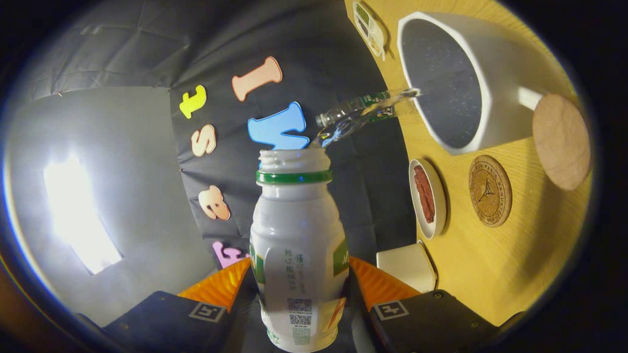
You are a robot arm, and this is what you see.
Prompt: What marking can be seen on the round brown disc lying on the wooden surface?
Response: It has a dark circular design with lines inside it.

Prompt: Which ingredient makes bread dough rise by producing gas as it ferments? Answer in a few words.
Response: Yeast

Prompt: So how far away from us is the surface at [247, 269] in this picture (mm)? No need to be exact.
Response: about 109mm

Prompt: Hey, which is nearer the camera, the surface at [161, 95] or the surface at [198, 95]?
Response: the surface at [198, 95]

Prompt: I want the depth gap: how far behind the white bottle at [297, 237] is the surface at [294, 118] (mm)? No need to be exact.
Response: about 685mm

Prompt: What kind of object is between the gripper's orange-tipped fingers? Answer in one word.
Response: Bottle

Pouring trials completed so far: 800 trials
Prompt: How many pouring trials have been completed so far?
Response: 800 trials

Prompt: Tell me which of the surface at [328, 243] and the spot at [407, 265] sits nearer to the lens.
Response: the surface at [328, 243]

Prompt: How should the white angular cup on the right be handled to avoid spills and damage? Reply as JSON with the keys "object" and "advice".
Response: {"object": "white angular cup", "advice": "Grip it firmly, keep it upright, and set it down gently."}

